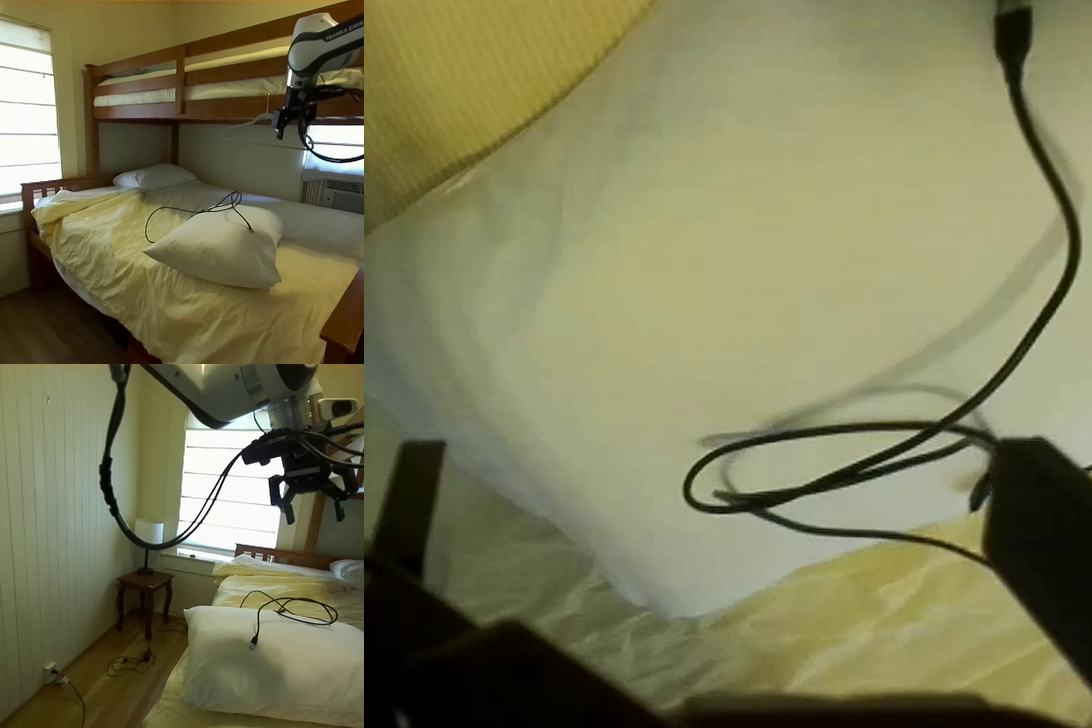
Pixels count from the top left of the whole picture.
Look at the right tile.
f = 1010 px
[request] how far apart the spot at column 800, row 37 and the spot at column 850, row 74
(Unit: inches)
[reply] 1.2 inches
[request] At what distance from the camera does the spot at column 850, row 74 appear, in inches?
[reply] 18.7 inches
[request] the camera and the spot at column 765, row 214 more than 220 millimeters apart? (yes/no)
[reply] yes
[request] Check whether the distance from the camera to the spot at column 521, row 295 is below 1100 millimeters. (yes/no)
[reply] yes
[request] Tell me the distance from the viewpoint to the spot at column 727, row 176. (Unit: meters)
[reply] 0.511 meters
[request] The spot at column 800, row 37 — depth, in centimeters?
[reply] 47.5 centimeters
